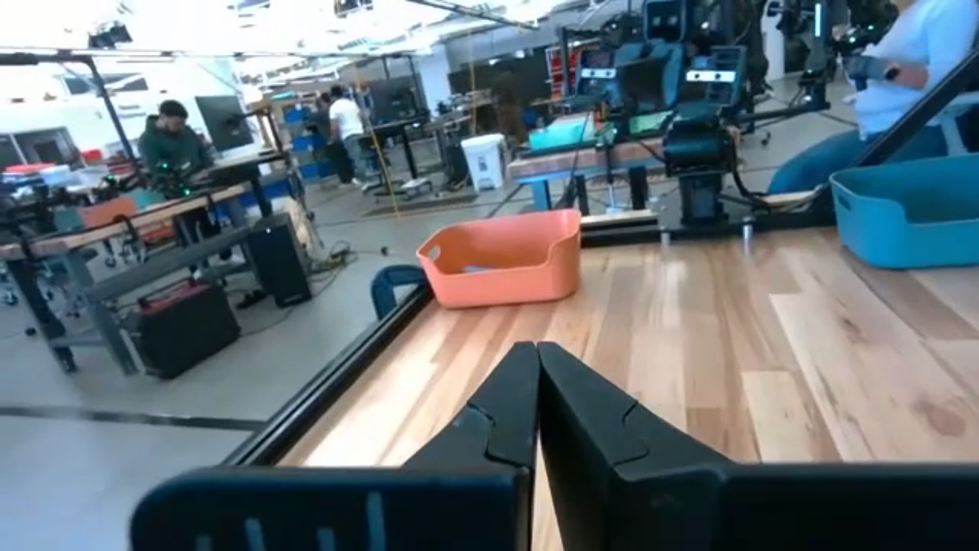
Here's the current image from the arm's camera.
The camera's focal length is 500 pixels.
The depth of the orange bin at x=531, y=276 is 58 cm.
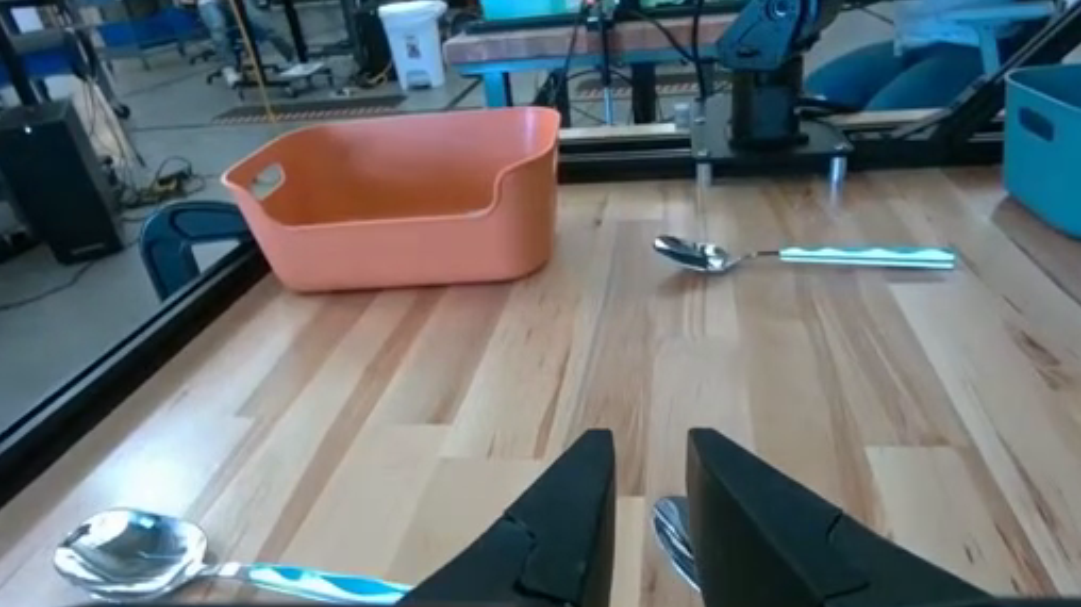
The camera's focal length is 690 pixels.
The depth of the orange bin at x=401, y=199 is 53 cm.
